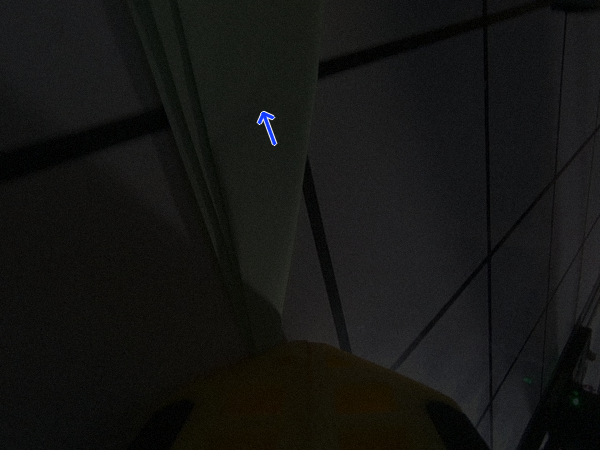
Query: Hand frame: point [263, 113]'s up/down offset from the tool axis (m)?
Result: up 0.060 m
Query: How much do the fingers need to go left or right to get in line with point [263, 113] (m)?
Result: left 0.009 m
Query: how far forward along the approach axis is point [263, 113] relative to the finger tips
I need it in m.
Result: 0.009 m
